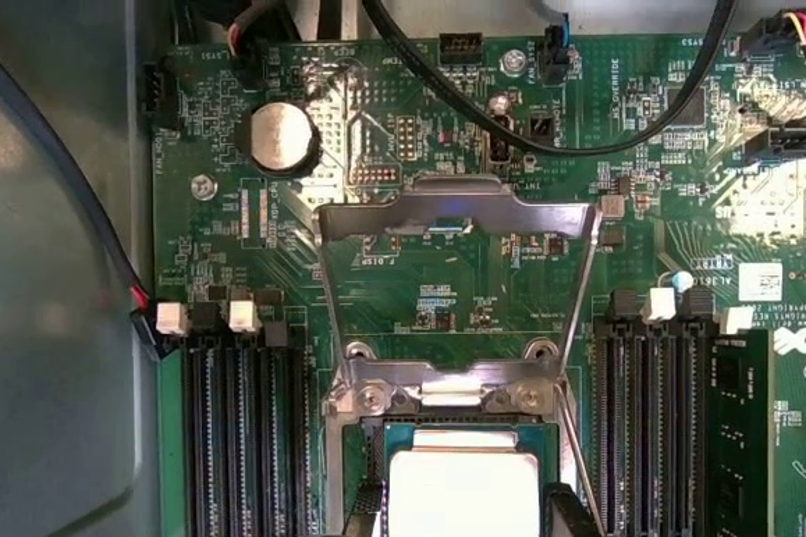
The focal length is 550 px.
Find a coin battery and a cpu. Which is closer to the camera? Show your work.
Coin battery: pixel (281, 138), depth ≈ 16.2 cm
Cpu: pixel (467, 518), depth ≈ 13.7 cm
Depths: 13.7 < 16.2
Closer to the camera: cpu
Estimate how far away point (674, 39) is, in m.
0.164
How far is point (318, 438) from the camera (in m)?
0.168
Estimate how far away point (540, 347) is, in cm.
16.6
